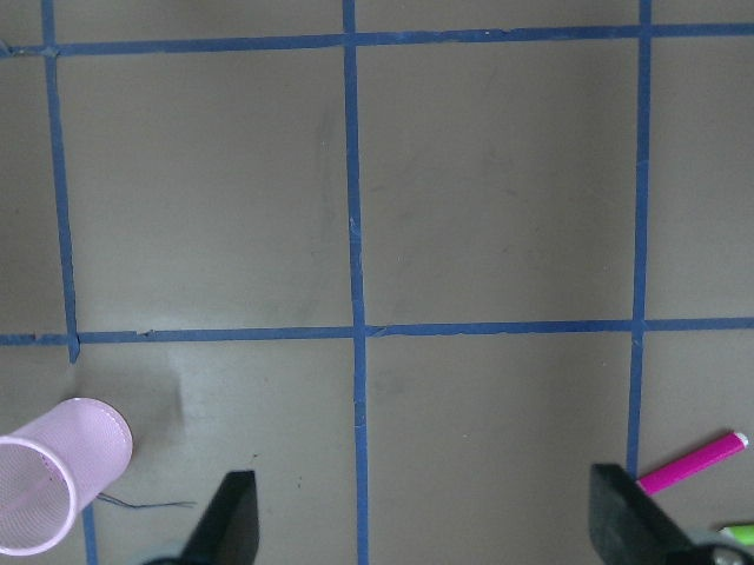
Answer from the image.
the pink pen sideways correction: right: 29 centimeters
end effector approach distance the pink pen: 30 centimeters
